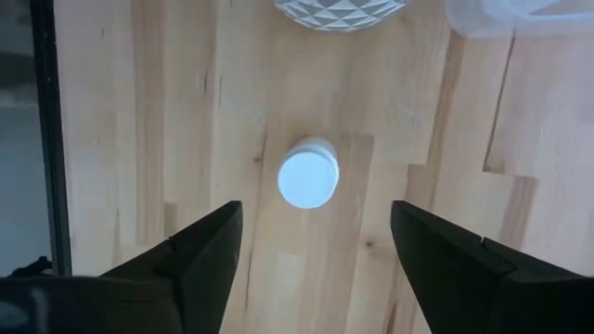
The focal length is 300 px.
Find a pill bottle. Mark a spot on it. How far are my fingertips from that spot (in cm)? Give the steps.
Where the fingertips would meet: at (325, 217), depth ≈ 10.9 cm
Pill bottle: at (308, 173), depth ≈ 18.2 cm
Ahead = object depth - fingertip depth = 18.2 - 10.9 = 7.3 cm
Right of the fingertips ≈ -0.3 cm
Down from the fingertips ≈ -1.4 cm
Distance = √(ahead² + right² + down²) = √(7.3² + (-0.3)² + (-1.4)²) = 7.4 cm
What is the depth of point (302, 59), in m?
0.23
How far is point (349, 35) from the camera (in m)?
0.23
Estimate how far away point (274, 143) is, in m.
0.25
